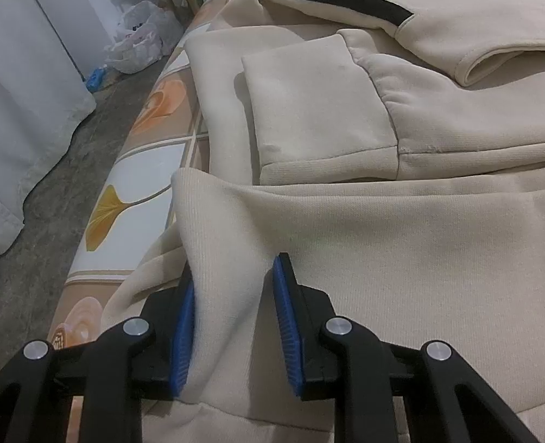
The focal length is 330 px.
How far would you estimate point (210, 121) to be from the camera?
0.603 ft

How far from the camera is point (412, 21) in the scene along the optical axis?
17.1 cm

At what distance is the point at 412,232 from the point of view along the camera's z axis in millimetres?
120

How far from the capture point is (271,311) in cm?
12.0

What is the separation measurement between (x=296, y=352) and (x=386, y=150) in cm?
9.8

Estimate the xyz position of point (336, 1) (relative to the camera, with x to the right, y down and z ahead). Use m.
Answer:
(0.049, -0.150, 0.193)

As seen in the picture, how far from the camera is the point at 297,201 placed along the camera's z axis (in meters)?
0.128

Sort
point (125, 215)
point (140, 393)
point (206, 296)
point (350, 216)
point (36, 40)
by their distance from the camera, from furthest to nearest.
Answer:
point (36, 40), point (125, 215), point (350, 216), point (206, 296), point (140, 393)

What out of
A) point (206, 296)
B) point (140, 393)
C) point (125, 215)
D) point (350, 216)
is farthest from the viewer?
point (125, 215)

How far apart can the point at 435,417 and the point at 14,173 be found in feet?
4.325

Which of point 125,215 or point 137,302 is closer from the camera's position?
point 137,302

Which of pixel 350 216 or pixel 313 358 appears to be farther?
pixel 350 216

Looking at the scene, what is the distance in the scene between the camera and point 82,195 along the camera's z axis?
0.996 m

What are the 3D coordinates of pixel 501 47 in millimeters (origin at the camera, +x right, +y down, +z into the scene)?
(138, -95, 143)

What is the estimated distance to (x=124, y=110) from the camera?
4.036ft

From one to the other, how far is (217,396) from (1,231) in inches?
47.30

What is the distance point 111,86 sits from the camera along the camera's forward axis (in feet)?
4.629

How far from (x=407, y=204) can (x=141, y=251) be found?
127 millimetres

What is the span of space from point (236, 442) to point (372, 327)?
62 mm

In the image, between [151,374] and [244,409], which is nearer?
[151,374]

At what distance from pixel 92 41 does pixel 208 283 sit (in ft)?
5.946

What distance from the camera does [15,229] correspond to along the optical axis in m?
0.934

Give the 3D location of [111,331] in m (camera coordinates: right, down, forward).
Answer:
(-0.039, 0.029, 0.074)
